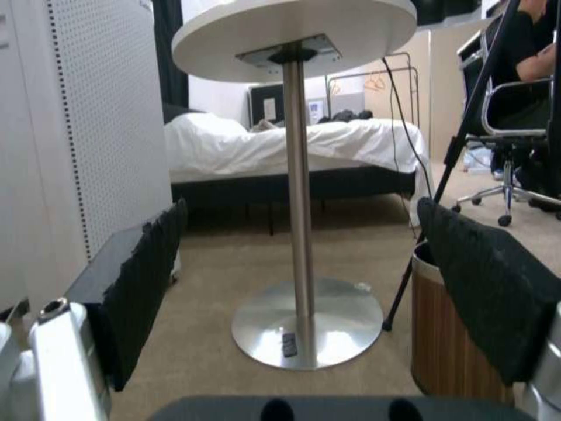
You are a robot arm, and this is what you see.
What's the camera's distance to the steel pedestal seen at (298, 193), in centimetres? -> 97.2 cm
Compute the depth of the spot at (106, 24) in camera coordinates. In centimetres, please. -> 101.9 cm
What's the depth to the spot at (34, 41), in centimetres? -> 83.2 cm
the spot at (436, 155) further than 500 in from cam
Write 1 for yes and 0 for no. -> 0
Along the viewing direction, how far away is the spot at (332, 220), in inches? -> 85.1 in
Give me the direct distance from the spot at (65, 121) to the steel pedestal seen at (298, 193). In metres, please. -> 0.754 m
